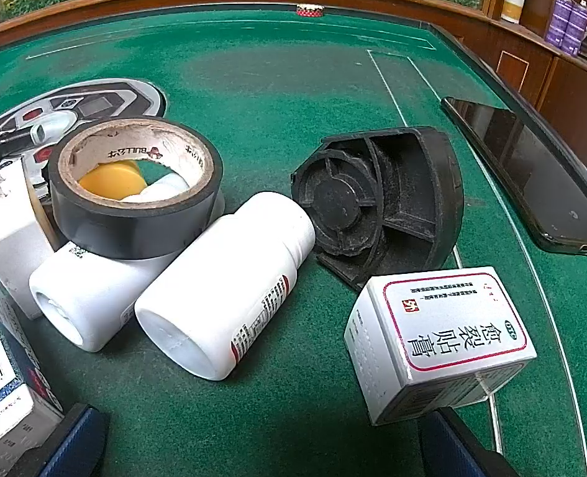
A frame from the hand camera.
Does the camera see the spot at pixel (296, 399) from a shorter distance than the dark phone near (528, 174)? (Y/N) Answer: Y.
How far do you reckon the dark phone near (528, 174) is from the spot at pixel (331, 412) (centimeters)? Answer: 19.9
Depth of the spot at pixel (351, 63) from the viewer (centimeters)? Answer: 33.6
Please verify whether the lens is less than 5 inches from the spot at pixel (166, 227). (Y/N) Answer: Y.
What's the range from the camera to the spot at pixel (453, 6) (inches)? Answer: 39.4
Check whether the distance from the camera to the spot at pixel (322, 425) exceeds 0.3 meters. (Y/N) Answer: N.
